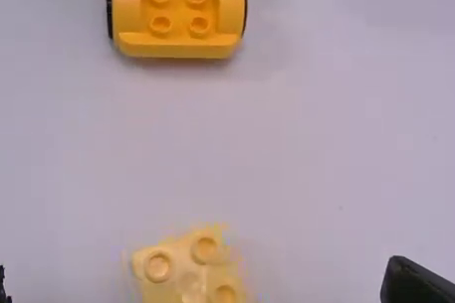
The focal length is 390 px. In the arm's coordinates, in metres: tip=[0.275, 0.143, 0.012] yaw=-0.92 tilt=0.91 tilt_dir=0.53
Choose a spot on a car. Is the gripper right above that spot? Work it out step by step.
Car: at (174, 15)
Spot straight below the gripper: (179, 291)
Gap right in the picture ≈ -0.004 m
Gap up in the picture ≈ 0.111 m
Picture right, in the arm's axes = (cos(yaw), sin(yaw)) = (cos(-0.92), sin(-0.92)) = (0.606, -0.796)
Picture up, in the arm's axes = (-sin(yaw), cos(yaw)) = (0.796, 0.606)
Move = gap right × picture right + gap up × picture up = -0.004 × (0.606, -0.796) + 0.111 × (0.796, 0.606) = (0.086, 0.070) m
Target = tip + move = (0.275, 0.143) + (0.086, 0.070) = (0.361, 0.213) m
Distance to move = √(0.086² + 0.070²) = 0.111 m
Lined up (within 0.02 m)? 0.111 ≥ 0.02, so no
